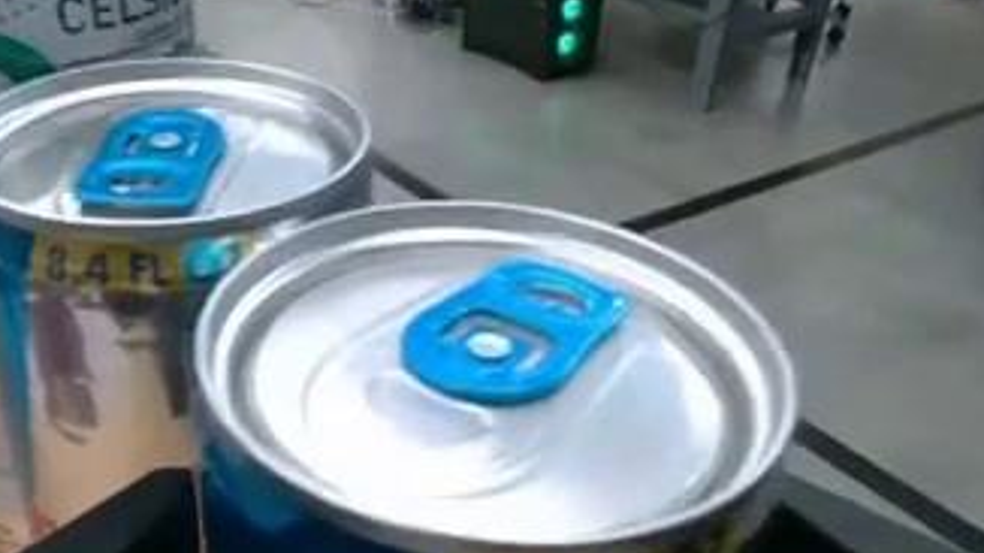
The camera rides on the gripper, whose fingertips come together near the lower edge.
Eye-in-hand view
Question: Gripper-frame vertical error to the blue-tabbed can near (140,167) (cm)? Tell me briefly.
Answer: Go 3.7 centimeters up.

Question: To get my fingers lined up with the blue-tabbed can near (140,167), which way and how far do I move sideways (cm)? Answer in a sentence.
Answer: I need to move sideways to line up with the blue-tabbed can near (140,167), and the move is 3.6 centimeters to the left.

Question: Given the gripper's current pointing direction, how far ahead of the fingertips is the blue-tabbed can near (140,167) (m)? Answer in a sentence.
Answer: The forward offset of the blue-tabbed can near (140,167) from the gripper's fingertips along the approach axis is 0.012 meters.

